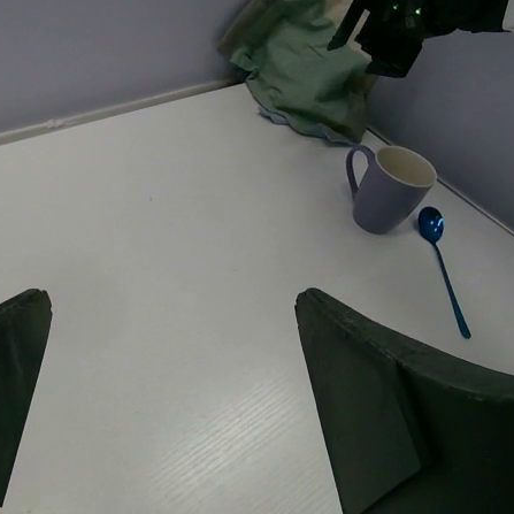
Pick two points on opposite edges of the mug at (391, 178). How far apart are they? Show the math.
Actual size ≈ 11.1 cm
Opposite edges: (390, 146), (393, 228)
Size in pixels = sqrt((393 - 390)^2 + (228 - 146)^2) = 82 px
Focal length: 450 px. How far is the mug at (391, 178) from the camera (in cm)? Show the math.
Distance from the camera = focal length * actual size / size in pixels = 450 * 11.1 / 82 = 60.9 cm
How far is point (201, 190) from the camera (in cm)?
64.0
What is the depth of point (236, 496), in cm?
38.4
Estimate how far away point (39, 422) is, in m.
0.398
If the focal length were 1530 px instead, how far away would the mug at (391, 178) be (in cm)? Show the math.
Distance from the camera = focal length * actual size / size in pixels = 1530 * 11.1 / 82 = 207.1 cm
